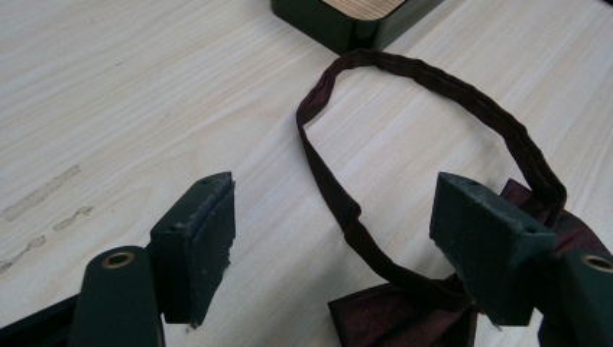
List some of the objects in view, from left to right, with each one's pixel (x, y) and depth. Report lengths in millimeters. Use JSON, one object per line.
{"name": "dark green box", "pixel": [340, 32], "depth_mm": 199}
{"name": "dark maroon bow tie", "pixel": [412, 308], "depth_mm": 129}

